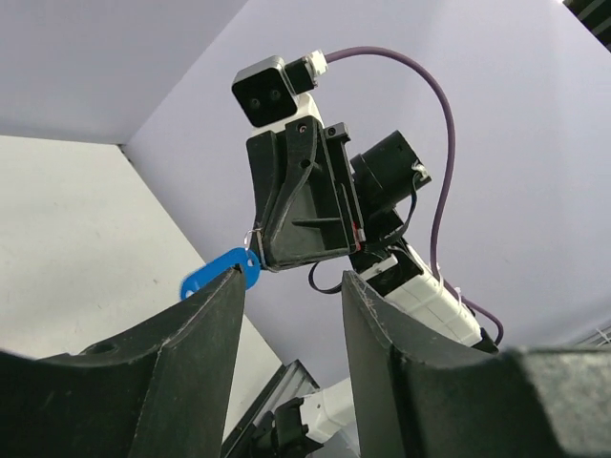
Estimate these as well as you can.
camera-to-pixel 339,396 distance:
59.9 centimeters
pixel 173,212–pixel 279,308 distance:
38.4 centimeters
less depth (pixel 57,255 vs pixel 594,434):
Pixel 594,434
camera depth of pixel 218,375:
10.8 centimeters
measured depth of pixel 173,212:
100.7 centimeters
